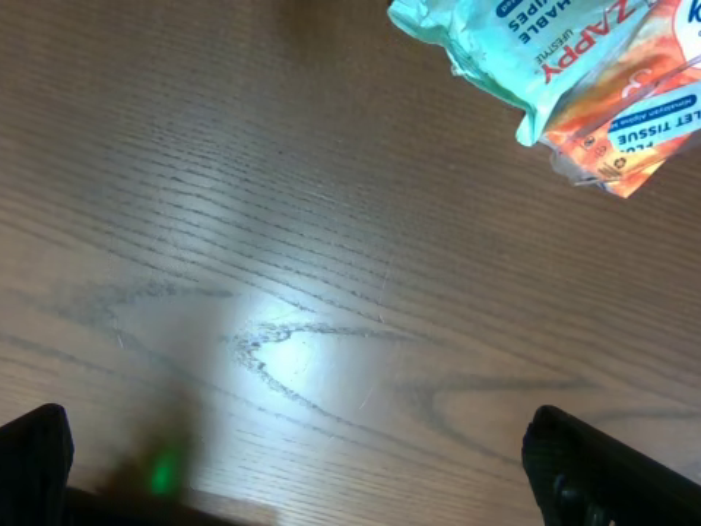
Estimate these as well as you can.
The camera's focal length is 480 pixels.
fingertip aim correction toward the orange packet	Right by 13.2 cm; up by 3.9 cm.
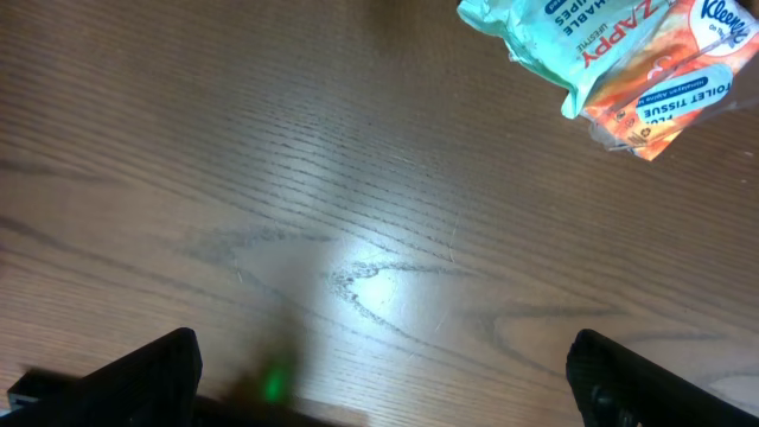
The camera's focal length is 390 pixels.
fingertip aim correction toward the orange packet at (673, 81)	Right by 14.0 cm; up by 4.9 cm.
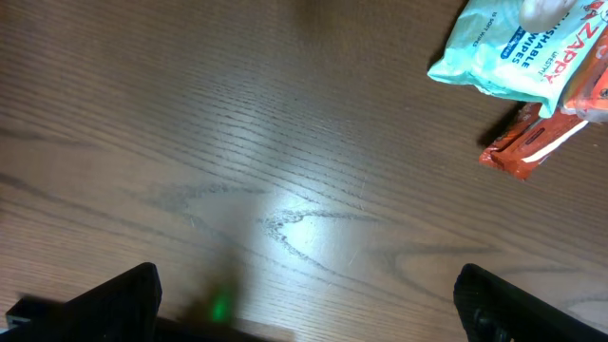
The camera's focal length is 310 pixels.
fingertip aim correction toward the pale green packet	Right by 12.9 cm; up by 4.9 cm.
